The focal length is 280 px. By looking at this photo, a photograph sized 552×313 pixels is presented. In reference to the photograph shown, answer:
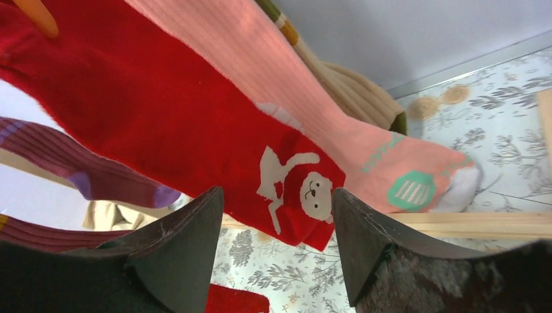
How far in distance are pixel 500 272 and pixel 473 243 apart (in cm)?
28.6

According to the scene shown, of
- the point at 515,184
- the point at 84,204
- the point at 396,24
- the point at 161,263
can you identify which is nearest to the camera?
the point at 161,263

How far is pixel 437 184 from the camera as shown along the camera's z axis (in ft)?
0.913

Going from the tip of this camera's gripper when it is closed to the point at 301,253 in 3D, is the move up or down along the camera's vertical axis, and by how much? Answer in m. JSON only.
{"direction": "down", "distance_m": 0.112}

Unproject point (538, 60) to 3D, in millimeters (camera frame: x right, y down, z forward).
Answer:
(284, -109, 305)

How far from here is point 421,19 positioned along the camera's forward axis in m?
0.332

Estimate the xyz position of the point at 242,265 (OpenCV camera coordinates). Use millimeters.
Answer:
(-59, 172, 460)

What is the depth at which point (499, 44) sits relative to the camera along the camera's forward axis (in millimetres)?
335

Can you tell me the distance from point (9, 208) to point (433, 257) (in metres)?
0.963

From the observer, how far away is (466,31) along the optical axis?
0.333 m

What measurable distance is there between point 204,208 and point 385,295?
0.071 metres

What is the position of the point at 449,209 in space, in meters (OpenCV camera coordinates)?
(0.176, 0.051, 0.287)

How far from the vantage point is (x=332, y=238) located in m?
0.371

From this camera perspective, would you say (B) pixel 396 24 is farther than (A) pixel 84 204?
No

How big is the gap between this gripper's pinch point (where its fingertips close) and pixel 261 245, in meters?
0.325

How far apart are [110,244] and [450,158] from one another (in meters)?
0.296

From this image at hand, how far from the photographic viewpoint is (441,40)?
0.346m

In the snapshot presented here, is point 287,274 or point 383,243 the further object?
point 287,274

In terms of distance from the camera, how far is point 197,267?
102mm

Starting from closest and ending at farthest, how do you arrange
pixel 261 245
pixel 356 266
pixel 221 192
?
pixel 356 266, pixel 221 192, pixel 261 245

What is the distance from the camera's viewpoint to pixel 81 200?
0.820 metres

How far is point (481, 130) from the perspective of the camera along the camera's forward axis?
31.1 cm

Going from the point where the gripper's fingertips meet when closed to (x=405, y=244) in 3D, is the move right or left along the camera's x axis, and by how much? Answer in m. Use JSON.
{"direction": "right", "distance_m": 0.034}

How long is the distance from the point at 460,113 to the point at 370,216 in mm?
309

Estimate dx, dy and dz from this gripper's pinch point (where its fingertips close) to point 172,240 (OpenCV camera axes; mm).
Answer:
(-30, 5, -69)

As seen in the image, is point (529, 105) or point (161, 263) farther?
point (529, 105)

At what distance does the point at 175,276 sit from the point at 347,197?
76 mm
